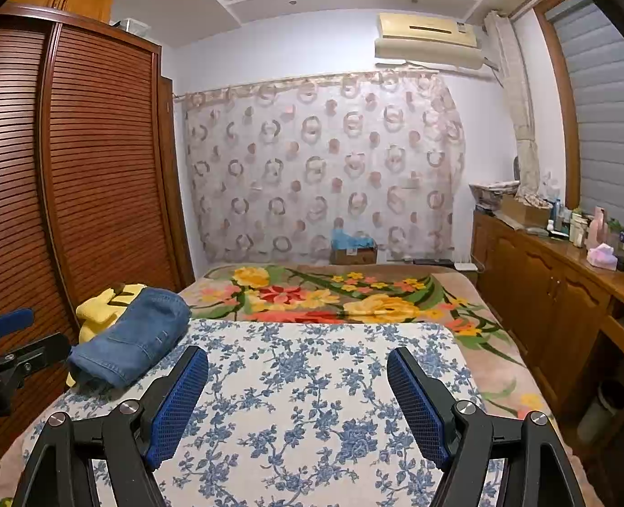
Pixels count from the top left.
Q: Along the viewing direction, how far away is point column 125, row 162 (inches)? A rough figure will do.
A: 35in
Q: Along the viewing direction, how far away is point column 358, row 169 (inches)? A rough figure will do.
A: 79in
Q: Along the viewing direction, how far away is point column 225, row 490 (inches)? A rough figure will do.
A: 8in
